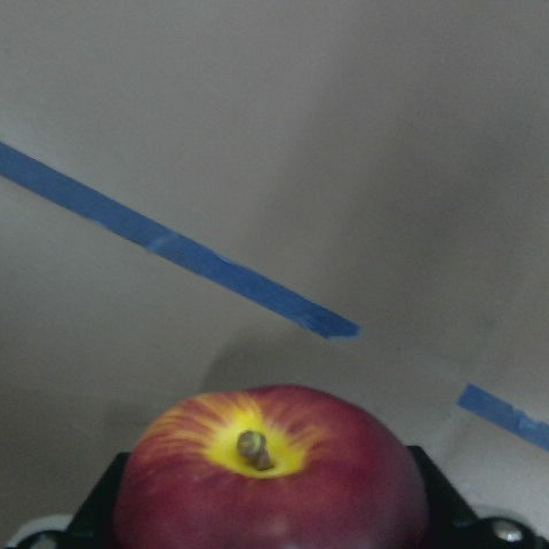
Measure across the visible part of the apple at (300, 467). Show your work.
Physical span ≈ 7.2 cm
Edge pixels: (126, 467), (416, 467)
Span in the image = 416 - 126 = 290 px
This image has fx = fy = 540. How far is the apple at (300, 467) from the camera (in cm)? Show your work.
Depth = focal length × physical span / span in the image = 540 × 7.2 / 290 = 13.4 cm
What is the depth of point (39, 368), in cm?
16.8
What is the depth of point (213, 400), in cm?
14.7
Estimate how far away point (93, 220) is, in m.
0.164
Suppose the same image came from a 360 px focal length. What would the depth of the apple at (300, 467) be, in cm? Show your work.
Depth = focal length × physical span / span in the image = 360 × 7.2 / 290 = 8.9 cm
